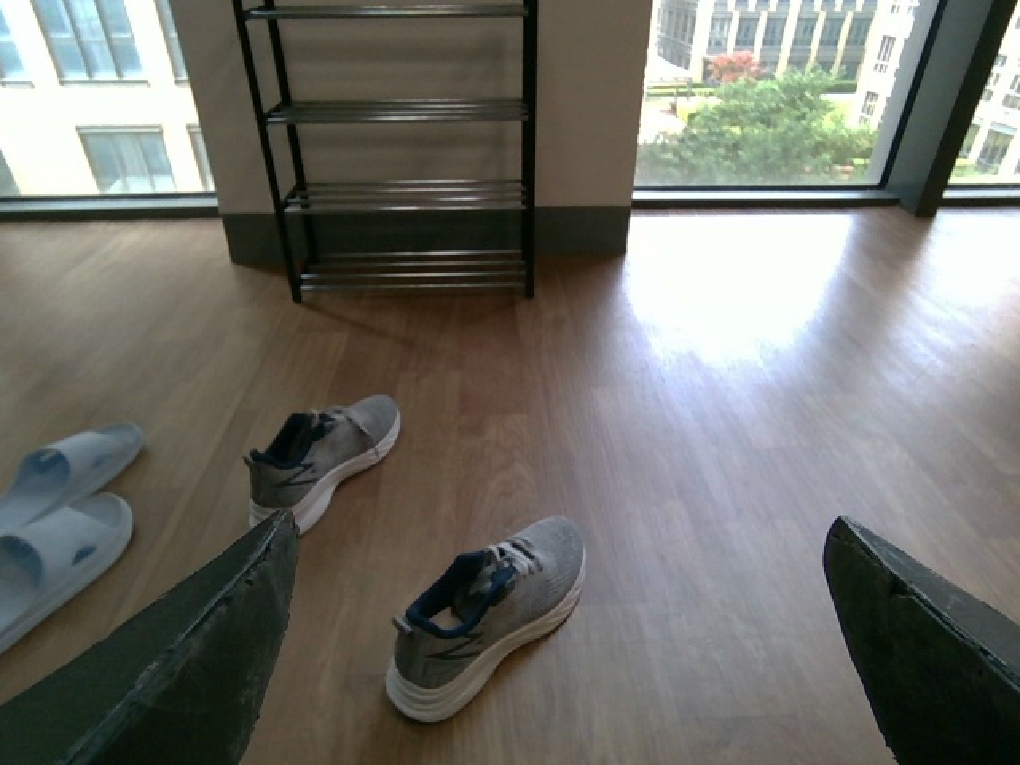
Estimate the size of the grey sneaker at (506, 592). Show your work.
Actual size ≈ 25.1 cm
Edges: (388, 694), (578, 531)
Size in pixels = √((578 - 388)² + (694 - 531)²) = 250 px
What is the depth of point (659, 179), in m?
1.880
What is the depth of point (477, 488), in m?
0.820
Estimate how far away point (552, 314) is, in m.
1.250
